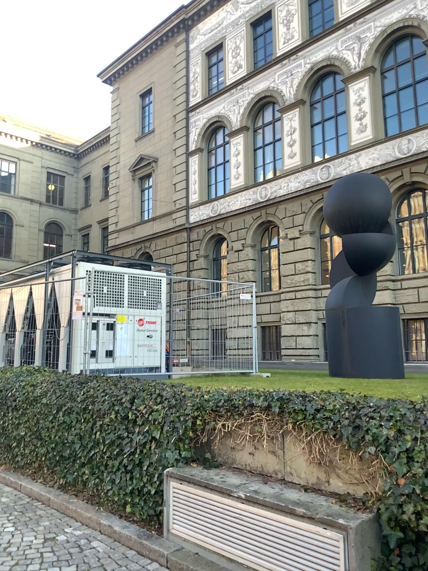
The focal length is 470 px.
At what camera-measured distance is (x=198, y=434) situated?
13.0 ft

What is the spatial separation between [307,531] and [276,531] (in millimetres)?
244

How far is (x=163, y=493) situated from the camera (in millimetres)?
3873

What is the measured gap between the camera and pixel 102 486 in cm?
456

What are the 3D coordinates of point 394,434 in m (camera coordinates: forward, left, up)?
(2.76, -1.06, -0.91)

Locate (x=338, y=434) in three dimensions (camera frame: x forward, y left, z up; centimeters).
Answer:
(308, -82, -101)

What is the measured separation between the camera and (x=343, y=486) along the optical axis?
305 centimetres

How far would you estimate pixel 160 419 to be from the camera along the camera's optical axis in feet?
14.0

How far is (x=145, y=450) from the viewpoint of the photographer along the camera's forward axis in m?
4.17

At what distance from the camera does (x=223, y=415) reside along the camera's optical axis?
387 centimetres

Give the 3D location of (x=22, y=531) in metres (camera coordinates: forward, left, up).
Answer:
(4.03, 1.62, -2.14)

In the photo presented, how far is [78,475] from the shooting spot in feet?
16.2

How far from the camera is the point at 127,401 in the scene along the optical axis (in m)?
4.77

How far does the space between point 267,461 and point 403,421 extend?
46.8 inches
